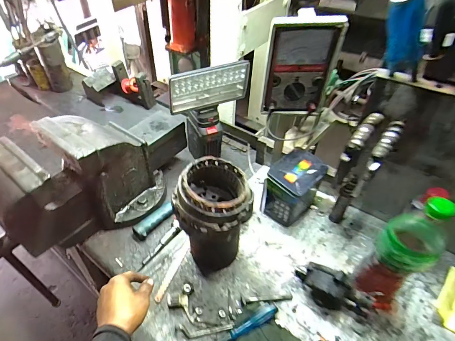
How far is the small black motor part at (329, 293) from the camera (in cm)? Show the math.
Endpoints: (296, 276), (370, 300)
True span ≈ 15.0 cm
Span in pixels = √((370 − 296)² + (300 − 276)²) = 78 px
Focal length ≈ 290 px
Depth = focal length × true span ÷ span in pixels = 290 × 15.0 ÷ 78 = 55.8 cm
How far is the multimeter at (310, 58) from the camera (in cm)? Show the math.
Endpoints: (306, 13), (306, 112)
True span ≈ 18.7 cm
Span in pixels = 112 − 13 = 99 px
Depth = focal length × true span ÷ span in pixels = 290 × 18.7 ÷ 99 = 54.8 cm
